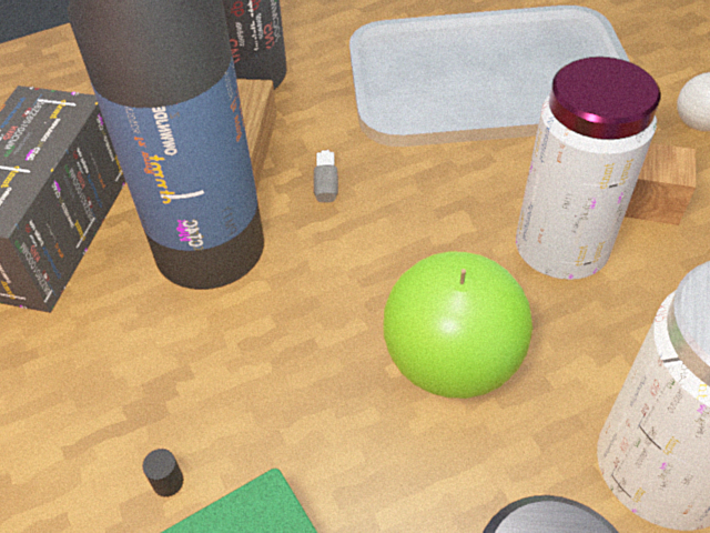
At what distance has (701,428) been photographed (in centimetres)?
31.9

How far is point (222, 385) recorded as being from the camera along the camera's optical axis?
453mm

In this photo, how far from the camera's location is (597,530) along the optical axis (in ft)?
0.857

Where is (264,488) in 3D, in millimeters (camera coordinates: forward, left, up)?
(371, 44, -107)

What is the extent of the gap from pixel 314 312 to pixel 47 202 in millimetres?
178

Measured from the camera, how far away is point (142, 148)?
40.5cm

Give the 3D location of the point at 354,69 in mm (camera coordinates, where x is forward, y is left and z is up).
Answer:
(621, 1, 159)

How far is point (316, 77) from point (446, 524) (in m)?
0.382

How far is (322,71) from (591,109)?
29.5cm

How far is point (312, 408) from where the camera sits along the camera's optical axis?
443mm

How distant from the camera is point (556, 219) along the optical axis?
1.489 ft

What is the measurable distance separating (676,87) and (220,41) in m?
0.393

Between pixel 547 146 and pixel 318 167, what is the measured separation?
18.0cm

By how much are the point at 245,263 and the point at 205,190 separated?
0.257 feet

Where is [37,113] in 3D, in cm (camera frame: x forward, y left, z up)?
(50.0, 21.0, 10.1)

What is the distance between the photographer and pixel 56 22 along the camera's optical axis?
2.003 meters

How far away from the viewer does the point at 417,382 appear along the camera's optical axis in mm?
416

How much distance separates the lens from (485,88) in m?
0.615
